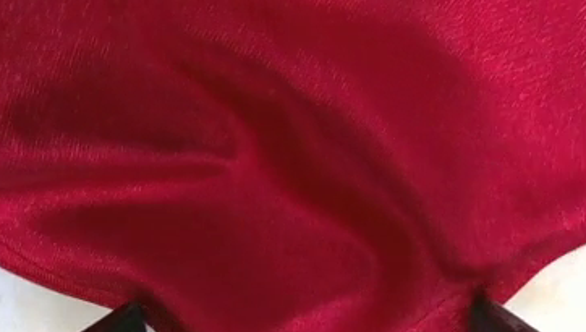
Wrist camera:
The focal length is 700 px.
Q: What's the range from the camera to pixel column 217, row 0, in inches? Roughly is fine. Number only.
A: 5
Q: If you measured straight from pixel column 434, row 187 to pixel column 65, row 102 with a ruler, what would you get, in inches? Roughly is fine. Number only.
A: 3
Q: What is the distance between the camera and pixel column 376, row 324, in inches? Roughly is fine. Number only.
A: 6
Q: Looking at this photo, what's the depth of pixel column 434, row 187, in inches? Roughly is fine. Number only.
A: 5
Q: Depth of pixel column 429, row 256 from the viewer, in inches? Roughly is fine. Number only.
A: 5
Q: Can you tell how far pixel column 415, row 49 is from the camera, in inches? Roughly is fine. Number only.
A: 5
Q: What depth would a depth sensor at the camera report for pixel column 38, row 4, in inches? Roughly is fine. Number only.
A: 5
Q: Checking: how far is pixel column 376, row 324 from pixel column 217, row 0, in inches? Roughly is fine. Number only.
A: 3
